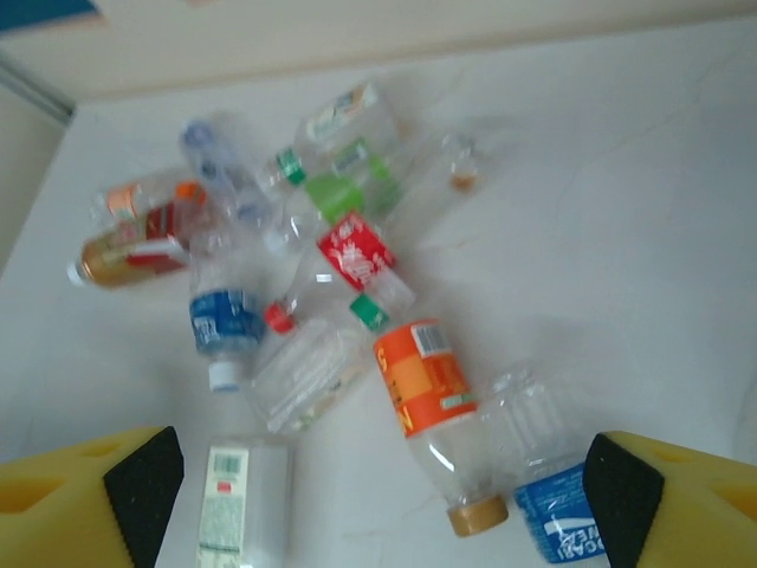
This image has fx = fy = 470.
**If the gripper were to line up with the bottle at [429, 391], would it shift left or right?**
Right

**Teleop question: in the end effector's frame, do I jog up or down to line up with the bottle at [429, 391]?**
Down

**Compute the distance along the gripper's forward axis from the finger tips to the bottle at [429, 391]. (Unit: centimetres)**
19.5 cm

